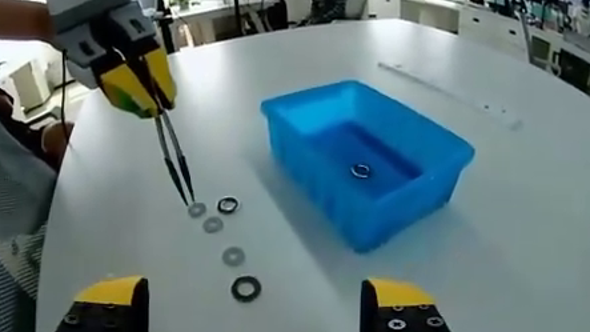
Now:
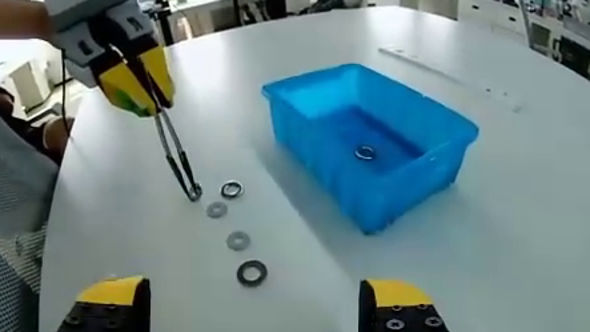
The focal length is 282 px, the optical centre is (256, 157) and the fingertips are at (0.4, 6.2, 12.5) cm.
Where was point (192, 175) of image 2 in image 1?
[190, 182]
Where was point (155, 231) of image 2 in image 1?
[152, 241]
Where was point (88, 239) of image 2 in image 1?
[86, 243]
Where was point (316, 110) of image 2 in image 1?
[313, 126]
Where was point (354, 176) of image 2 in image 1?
[349, 195]
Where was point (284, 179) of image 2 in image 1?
[280, 196]
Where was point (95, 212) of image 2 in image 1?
[93, 217]
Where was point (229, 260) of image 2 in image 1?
[224, 275]
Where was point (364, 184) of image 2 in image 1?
[359, 203]
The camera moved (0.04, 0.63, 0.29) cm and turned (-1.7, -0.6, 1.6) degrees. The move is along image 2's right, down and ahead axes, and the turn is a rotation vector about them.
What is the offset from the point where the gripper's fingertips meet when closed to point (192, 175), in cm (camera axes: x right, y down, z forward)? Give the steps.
In image 1: (190, 182)
Lens distortion: small
Corrected for the turn = (190, 182) rotated by (1.7, 0.6, -1.6) degrees = (194, 175)
Disparity in x = 194 - 192 = 2 px, too small to triangulate
Depth ≈ 23.0 cm
Right of the camera ≈ -5.4 cm
Down from the camera ≈ 1.5 cm
From the fingertips = (right, down, depth) - fingertips = (-5.4, 1.5, 23.0) - (0.4, 6.2, 12.5) = (-5.8, -4.7, 10.5) cm
Is that point where the fingertips would close? no
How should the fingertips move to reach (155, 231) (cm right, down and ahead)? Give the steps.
In image 1: (152, 241)
Lens distortion: small
Corrected for the turn = (152, 241) rotated by (1.7, 0.6, -1.6) degrees = (158, 234)
Disparity in x = 158 - 155 = 3 px, too small to triangulate
Depth ≈ 20.7 cm
Right of the camera ≈ -8.0 cm
Down from the camera ≈ 5.9 cm
From the fingertips = (right, down, depth) - fingertips = (-8.0, 5.9, 20.7) - (0.4, 6.2, 12.5) = (-8.4, -0.3, 8.2) cm
Is that point where the fingertips would close? no
